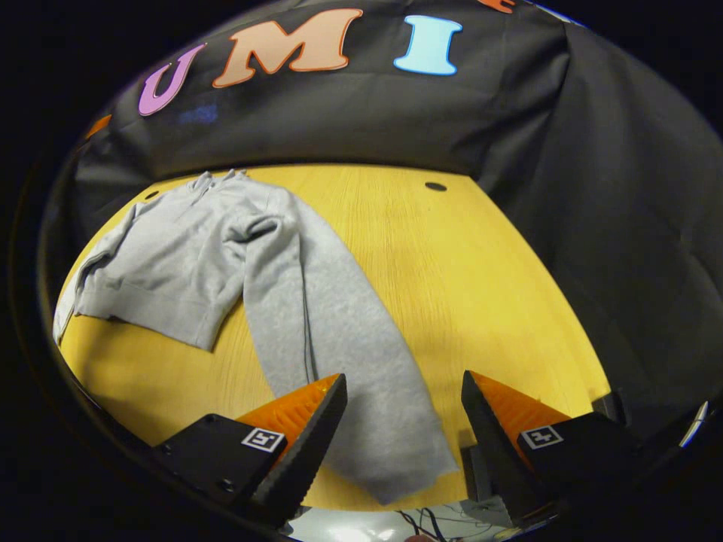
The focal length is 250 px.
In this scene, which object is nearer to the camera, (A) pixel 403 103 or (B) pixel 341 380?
(B) pixel 341 380

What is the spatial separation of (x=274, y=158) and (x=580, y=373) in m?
0.86

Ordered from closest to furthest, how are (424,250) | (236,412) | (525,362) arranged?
1. (236,412)
2. (525,362)
3. (424,250)

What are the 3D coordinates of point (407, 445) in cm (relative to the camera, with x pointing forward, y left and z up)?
(14.5, -2.9, -16.0)

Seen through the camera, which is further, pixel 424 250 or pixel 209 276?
pixel 424 250

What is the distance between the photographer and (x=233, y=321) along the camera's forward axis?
24.2 centimetres

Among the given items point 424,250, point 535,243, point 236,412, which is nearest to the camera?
point 236,412

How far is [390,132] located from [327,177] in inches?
8.99

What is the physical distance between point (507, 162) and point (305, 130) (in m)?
0.62

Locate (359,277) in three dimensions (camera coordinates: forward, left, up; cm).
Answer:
(29.1, 0.2, -0.9)

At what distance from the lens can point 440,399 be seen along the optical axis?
0.598 ft

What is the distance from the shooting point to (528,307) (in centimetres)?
26.3

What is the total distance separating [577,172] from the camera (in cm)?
45.0

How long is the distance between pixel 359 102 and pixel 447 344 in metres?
0.66

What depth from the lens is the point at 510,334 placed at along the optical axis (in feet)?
0.77

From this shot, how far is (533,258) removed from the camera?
34.6 centimetres

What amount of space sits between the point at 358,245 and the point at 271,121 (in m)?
0.54

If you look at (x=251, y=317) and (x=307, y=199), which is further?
(x=307, y=199)

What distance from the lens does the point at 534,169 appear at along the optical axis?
600 millimetres

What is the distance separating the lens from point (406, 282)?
29.3 centimetres

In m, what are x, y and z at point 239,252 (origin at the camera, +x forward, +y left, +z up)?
(0.300, 0.168, 0.029)

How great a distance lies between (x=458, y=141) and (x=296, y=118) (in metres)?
0.47

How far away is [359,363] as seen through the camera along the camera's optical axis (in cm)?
21.2
